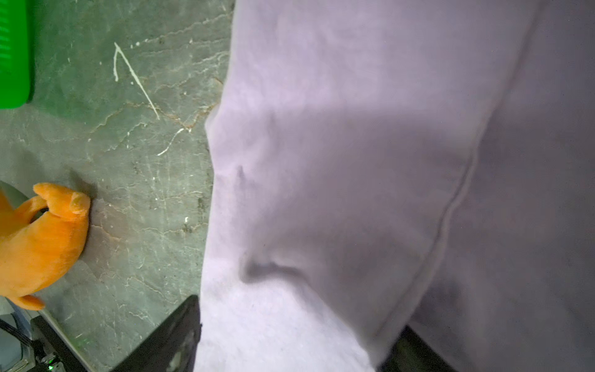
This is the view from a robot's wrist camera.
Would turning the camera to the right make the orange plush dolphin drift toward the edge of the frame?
Yes.
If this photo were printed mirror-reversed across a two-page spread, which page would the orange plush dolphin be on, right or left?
Right.
